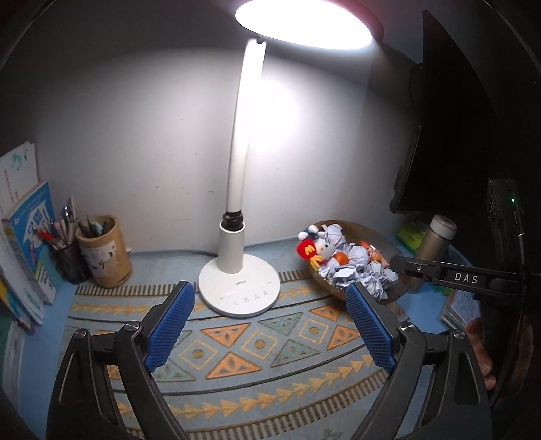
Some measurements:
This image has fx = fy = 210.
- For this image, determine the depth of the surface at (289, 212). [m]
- 0.472 meters
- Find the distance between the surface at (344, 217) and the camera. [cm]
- 53.6 centimeters
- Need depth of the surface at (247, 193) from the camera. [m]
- 0.415 meters
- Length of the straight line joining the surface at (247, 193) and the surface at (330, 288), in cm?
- 24.4 centimeters
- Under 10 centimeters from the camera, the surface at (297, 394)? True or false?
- False
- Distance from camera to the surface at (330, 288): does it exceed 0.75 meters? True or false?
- False
